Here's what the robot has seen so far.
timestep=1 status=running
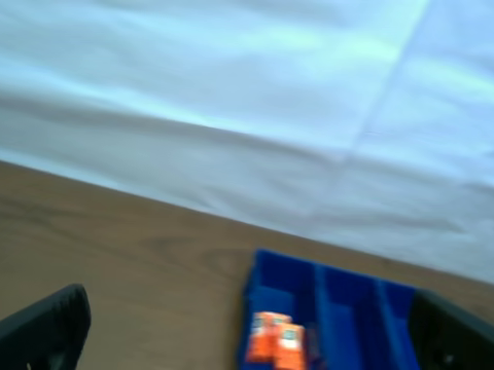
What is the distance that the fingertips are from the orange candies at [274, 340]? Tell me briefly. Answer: Distance is 15.4 inches.
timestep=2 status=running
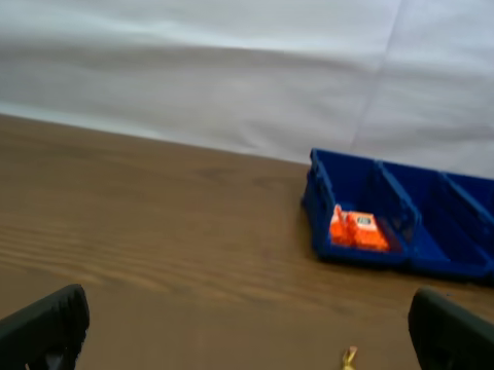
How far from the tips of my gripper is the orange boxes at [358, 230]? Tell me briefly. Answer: Estimated at 13.4 inches.
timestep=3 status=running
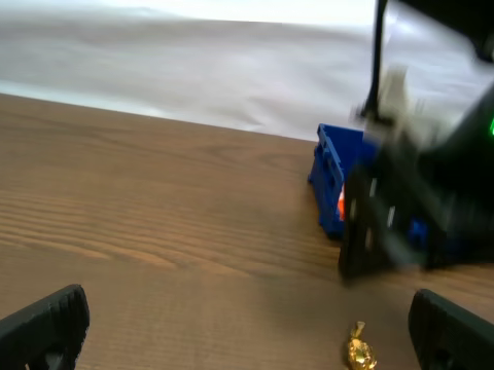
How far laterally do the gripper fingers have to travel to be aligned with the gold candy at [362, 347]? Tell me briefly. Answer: Roughly 3.5 inches to the right.
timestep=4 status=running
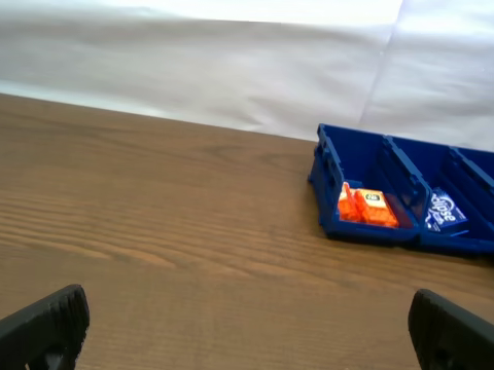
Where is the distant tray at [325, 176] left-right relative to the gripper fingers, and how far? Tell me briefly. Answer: Close to 3.3 inches to the right.
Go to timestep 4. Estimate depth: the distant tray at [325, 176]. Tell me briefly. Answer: It's about 16.3 inches away.
